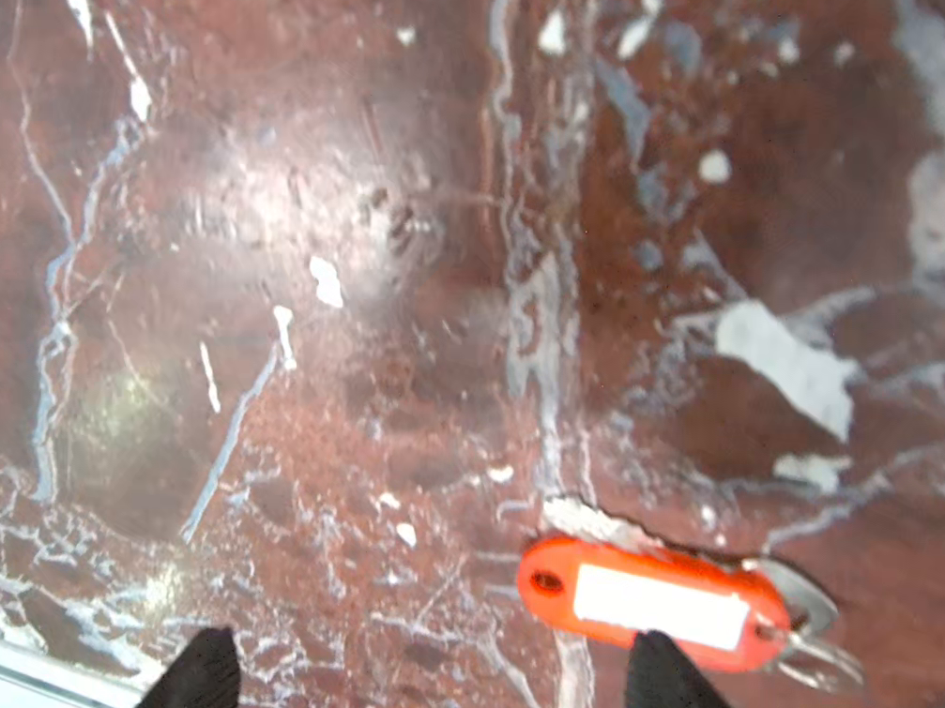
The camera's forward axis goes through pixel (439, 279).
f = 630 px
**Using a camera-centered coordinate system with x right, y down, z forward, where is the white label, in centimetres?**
[3.7, 5.5, 12.3]

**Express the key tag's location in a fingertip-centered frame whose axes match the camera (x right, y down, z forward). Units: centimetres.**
[6.1, 0.4, 2.1]

